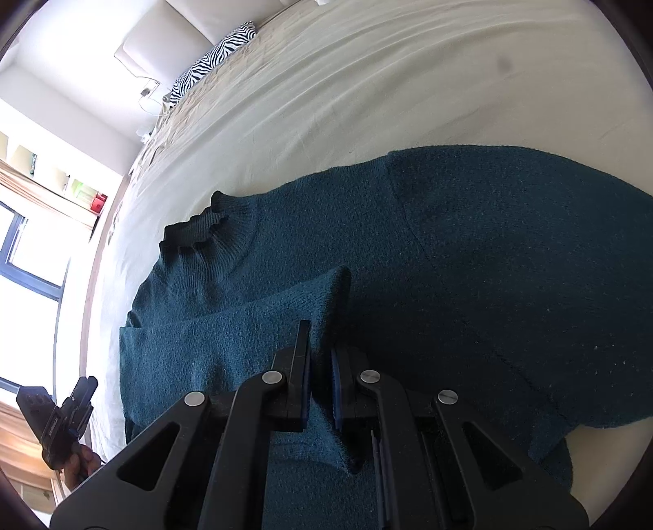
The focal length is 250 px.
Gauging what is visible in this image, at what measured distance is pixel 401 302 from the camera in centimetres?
12.1

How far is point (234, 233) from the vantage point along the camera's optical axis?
0.208 metres

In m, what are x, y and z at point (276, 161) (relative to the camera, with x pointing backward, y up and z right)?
(-0.213, 0.092, -0.040)

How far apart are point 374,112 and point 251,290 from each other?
0.165 meters

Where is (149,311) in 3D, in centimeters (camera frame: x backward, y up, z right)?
(-25.7, -5.8, -21.1)

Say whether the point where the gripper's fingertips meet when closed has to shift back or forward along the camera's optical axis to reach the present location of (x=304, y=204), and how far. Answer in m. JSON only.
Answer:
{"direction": "forward", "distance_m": 0.045}

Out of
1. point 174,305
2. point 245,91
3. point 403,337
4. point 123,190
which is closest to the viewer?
point 403,337

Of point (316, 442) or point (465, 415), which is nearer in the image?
point (465, 415)

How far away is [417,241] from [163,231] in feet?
1.095

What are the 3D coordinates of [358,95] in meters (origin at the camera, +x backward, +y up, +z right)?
(-0.185, 0.148, 0.032)

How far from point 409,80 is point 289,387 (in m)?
0.225

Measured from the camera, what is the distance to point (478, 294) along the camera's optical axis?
10.2cm

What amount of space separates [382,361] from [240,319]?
101mm

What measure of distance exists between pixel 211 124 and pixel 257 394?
0.467 metres

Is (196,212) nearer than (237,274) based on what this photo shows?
No

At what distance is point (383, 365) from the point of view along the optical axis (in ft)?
0.379

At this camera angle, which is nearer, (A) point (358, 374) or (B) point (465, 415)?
(B) point (465, 415)

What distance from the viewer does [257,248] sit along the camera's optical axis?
0.189 m

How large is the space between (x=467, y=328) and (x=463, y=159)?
0.094 m

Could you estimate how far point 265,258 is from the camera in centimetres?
18.1

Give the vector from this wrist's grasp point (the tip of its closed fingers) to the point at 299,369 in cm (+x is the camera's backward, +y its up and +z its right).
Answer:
(4.4, -0.1, -0.9)

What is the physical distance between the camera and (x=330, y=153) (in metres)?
0.176

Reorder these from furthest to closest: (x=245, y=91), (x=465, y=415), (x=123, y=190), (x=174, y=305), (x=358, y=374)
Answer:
1. (x=123, y=190)
2. (x=245, y=91)
3. (x=174, y=305)
4. (x=358, y=374)
5. (x=465, y=415)

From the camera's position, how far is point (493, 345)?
0.300ft

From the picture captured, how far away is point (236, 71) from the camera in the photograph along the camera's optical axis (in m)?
0.536

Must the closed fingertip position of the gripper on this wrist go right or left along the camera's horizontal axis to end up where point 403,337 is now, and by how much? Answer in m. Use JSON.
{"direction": "right", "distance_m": 0.039}

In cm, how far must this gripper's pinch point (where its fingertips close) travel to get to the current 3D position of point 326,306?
2.4
